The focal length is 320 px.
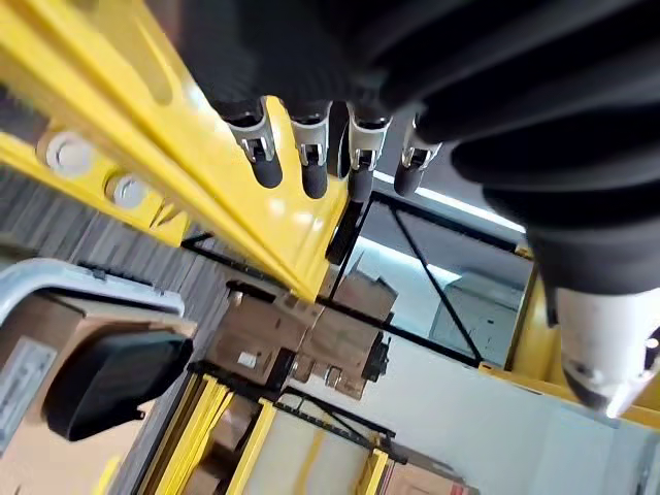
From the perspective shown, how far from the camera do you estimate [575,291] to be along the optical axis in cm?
7.1

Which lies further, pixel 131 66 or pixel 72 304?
pixel 72 304

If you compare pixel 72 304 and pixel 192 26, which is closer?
pixel 192 26

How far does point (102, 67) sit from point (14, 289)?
1.074ft

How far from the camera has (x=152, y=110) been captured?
0.154 m

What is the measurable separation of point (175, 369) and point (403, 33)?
685 millimetres

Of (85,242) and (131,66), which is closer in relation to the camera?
(131,66)

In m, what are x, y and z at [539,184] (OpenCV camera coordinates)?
(0.033, -0.014, 0.053)

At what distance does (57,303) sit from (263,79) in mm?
427

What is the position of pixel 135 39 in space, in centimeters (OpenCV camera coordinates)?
(-8.6, -9.8, 13.8)

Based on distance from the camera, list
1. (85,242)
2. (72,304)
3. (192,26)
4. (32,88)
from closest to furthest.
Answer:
(192,26)
(32,88)
(72,304)
(85,242)

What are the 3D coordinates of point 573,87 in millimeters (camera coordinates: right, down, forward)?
(29, -22, 39)

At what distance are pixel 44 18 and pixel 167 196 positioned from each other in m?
0.105

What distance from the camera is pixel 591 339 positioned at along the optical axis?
80mm

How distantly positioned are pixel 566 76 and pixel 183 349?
0.664 m

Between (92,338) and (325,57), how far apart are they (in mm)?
468

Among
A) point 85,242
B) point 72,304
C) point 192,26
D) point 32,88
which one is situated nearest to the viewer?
point 192,26

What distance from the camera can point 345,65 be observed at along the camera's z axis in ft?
0.200

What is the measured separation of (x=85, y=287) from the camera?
1.277 feet

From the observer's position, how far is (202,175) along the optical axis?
197mm

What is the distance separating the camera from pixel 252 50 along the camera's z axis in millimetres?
64

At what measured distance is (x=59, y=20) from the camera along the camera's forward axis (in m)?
0.107

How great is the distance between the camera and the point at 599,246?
57mm
